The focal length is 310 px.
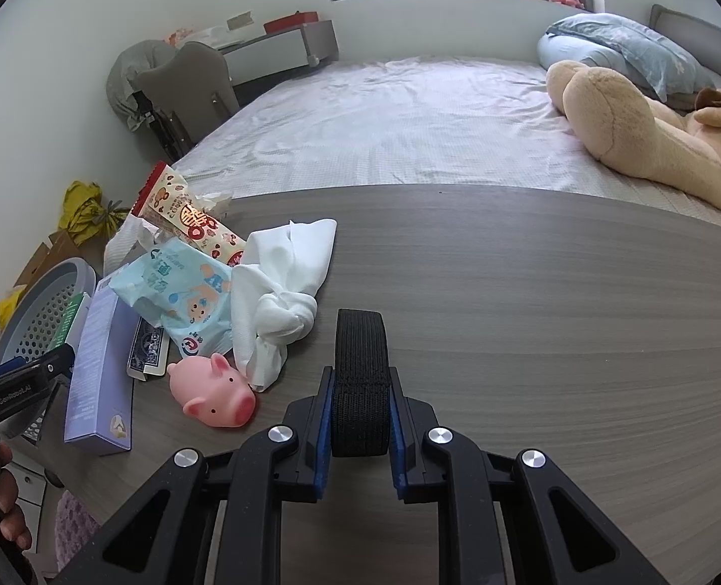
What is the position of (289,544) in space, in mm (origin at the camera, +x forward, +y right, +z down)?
(97, -30, 107)

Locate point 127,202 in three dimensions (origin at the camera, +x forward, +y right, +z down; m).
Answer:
(1.233, -1.229, -0.480)

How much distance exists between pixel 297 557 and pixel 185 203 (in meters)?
0.21

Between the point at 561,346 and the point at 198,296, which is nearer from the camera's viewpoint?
the point at 561,346

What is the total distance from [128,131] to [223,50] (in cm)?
65.7

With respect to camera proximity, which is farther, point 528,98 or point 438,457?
point 528,98

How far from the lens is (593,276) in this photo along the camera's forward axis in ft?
0.50

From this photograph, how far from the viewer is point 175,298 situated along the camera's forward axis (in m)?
0.16

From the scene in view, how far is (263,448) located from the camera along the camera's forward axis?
0.222ft

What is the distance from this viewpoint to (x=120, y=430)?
131 millimetres

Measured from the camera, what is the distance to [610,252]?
0.16 meters

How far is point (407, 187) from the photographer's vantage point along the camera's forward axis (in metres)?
0.23

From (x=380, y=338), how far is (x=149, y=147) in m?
1.86

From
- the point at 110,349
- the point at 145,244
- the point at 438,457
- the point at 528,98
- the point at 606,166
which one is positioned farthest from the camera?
the point at 528,98

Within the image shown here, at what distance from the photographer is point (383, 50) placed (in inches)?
48.56

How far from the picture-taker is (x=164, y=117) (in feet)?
3.52

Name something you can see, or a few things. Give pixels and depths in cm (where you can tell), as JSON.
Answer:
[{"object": "checked sheet", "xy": [409, 123], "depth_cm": 55.3}, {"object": "grey wood-grain table", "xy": [535, 314], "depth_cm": 14.5}, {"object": "tan plush toy", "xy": [635, 128]}, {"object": "knotted white cloth", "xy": [278, 289], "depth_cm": 15.3}, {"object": "dark patterned card box", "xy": [146, 354], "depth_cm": 16.3}, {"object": "pale blue wipes packet", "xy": [178, 294], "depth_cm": 16.1}]

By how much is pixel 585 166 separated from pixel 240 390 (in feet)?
1.88
